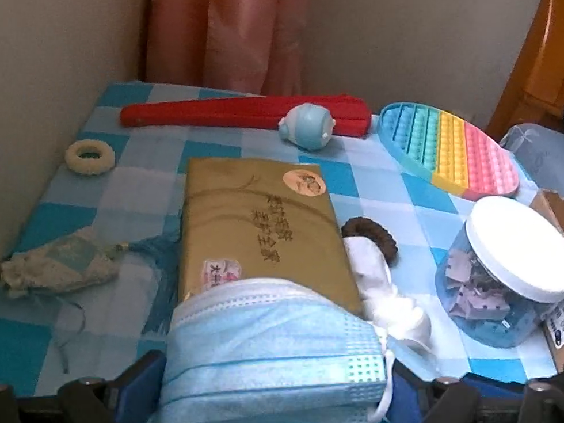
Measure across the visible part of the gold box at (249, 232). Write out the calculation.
Actual span ~ 9.0 cm
Edge pixels: (181, 227), (341, 239)
Span in pixels = sqrt((341 - 181)**2 + (239 - 227)**2) = 160 px
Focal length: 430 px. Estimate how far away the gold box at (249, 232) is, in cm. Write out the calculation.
Distance = focal length * actual span / span in pixels = 430 * 9.0 / 160 = 24.2 cm
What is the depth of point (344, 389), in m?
0.113
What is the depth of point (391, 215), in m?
0.370
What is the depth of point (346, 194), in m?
0.381
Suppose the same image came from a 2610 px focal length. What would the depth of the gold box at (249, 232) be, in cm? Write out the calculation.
Distance = focal length * actual span / span in pixels = 2610 * 9.0 / 160 = 146.8 cm
